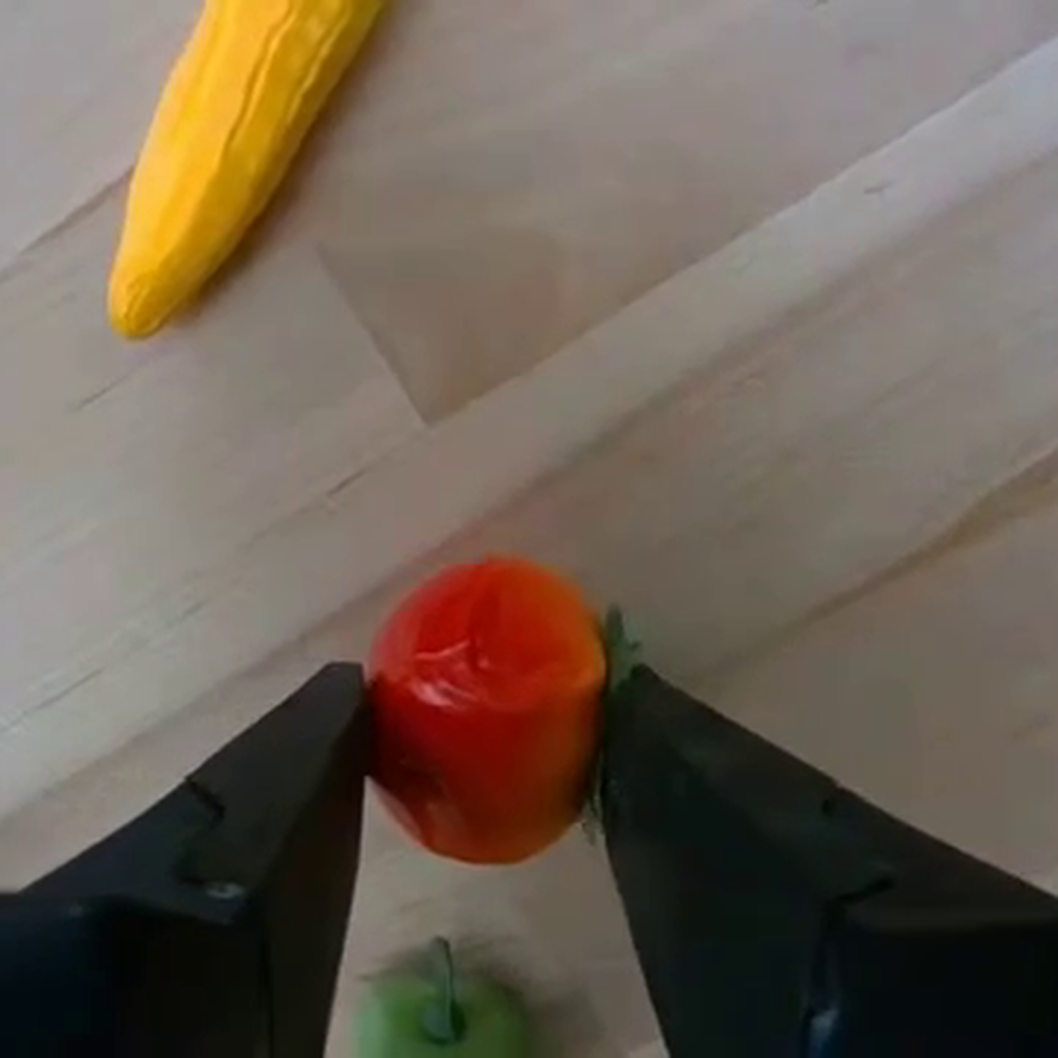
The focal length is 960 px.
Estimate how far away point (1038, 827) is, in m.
0.121
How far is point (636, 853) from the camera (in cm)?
9.2
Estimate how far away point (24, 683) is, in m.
0.136
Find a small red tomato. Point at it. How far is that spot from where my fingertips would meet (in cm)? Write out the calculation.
Where the fingertips would meet: pixel (490, 706), depth: about 11.0 cm
Small red tomato: pixel (489, 645), depth: about 9.4 cm
Ahead = object depth - fingertip depth = 9.4 - 11.0 = -1.6 cm
Right of the fingertips: about -0.2 cm
Down from the fingertips: about -0.9 cm
Straight-line distance = sqrt(ahead^2 + right^2 + down^2) = sqrt((-1.6)^2 + (-0.2)^2 + (-0.9)^2) = 1.8 cm
